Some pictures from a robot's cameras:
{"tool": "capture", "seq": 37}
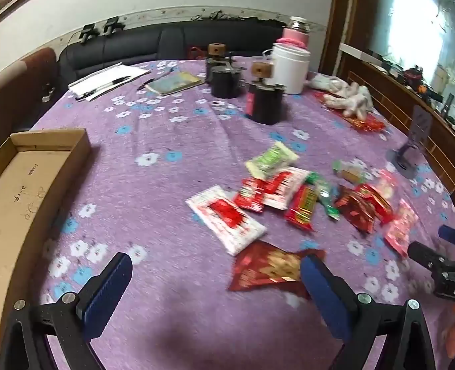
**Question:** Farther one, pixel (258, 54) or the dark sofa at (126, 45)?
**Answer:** pixel (258, 54)

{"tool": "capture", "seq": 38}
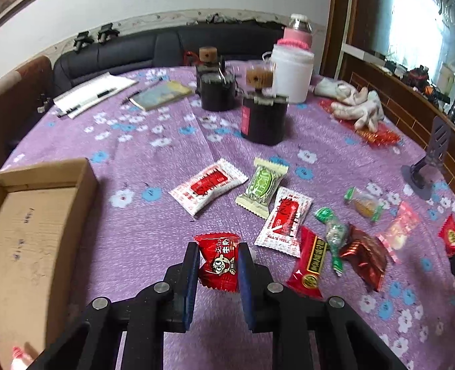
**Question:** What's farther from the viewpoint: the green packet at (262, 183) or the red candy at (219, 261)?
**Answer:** green packet

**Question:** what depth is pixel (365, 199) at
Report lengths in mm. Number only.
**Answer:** 182

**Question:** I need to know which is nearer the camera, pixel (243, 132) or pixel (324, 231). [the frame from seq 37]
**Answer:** pixel (324, 231)

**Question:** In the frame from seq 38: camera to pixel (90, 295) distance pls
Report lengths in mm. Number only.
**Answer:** 119

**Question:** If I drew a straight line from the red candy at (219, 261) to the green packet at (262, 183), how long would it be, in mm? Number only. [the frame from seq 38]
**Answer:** 95

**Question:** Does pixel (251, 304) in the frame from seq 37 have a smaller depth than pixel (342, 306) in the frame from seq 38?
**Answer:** Nope

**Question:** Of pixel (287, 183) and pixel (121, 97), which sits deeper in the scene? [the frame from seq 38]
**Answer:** pixel (121, 97)

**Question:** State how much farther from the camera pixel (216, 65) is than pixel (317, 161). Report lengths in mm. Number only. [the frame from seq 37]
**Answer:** 110

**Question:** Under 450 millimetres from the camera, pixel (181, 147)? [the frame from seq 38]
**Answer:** Yep

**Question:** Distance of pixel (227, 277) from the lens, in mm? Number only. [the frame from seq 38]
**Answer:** 108

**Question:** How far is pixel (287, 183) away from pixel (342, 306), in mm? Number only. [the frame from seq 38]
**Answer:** 161

